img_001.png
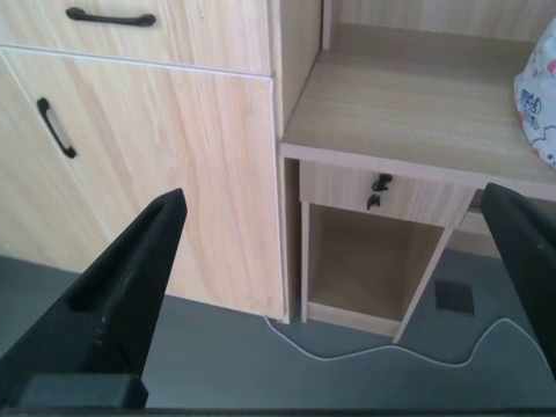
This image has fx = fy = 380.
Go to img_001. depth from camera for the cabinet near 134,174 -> 72.1 centimeters
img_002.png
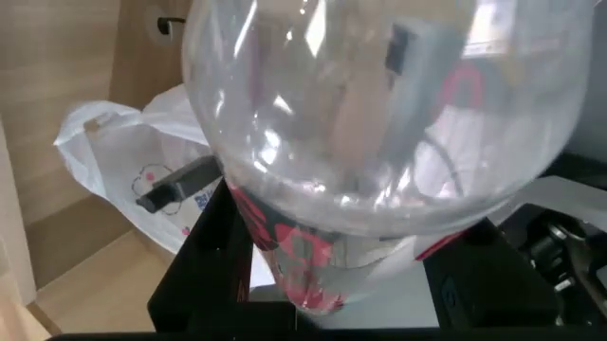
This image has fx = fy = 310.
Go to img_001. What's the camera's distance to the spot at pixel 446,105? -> 63.6 centimeters
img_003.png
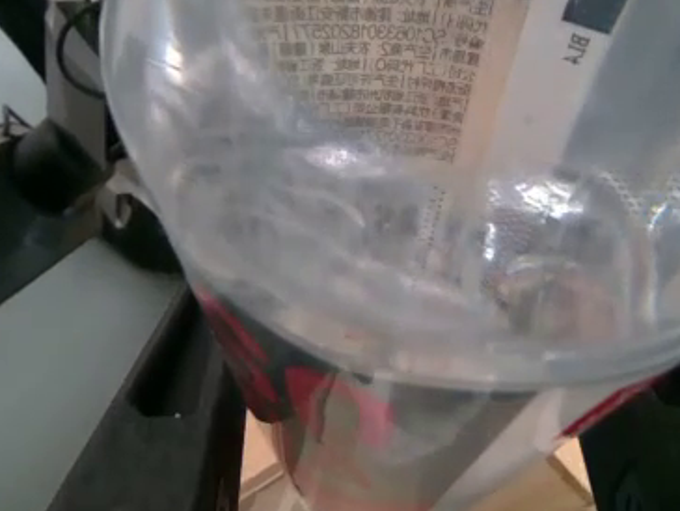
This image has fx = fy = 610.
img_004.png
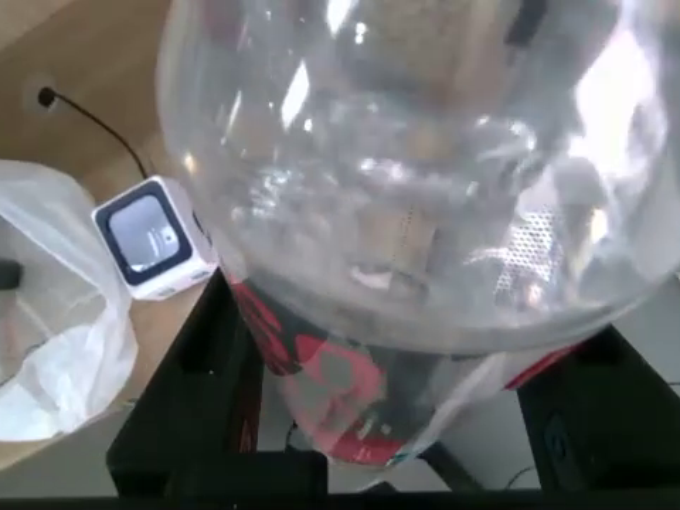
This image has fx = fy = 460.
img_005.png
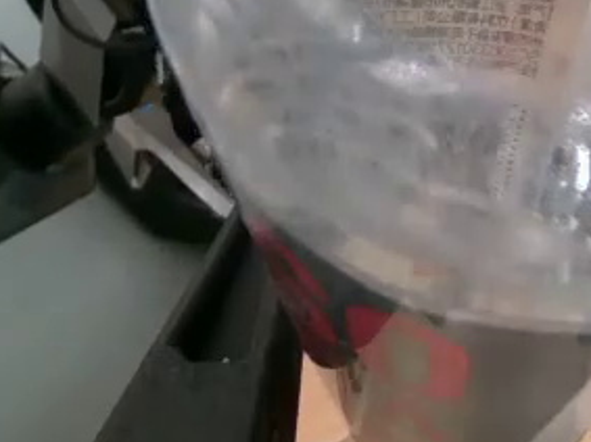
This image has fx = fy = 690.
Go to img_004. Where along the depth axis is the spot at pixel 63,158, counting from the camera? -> 56.2 centimeters
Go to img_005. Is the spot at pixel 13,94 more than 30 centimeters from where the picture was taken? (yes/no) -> Yes
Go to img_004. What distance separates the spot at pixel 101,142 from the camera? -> 55.2 centimeters
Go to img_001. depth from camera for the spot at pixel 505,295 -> 107.7 centimeters
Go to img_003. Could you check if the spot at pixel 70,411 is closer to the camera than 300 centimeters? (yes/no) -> Yes
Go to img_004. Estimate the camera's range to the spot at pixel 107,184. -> 55.2 centimeters
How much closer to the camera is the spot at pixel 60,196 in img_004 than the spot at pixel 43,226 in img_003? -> 9.6 centimeters
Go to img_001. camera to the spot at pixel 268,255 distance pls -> 80.8 centimeters
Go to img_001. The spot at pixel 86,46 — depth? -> 54.8 centimeters
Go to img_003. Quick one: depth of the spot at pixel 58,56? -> 49.1 centimeters
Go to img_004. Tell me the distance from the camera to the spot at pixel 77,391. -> 47.5 centimeters
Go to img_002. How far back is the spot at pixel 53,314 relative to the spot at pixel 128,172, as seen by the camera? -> 16.8 centimeters
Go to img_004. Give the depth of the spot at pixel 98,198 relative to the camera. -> 55.4 centimeters
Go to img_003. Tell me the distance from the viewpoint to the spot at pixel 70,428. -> 136.9 centimeters
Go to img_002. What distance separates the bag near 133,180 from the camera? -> 49.6 centimeters
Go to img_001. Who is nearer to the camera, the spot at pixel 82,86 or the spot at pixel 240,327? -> The spot at pixel 82,86
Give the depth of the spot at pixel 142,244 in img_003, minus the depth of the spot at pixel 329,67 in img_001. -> 111.7 centimeters
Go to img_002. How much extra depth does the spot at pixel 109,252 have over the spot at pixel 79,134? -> 36.0 centimeters
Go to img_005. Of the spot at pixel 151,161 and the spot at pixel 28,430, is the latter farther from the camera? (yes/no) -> No
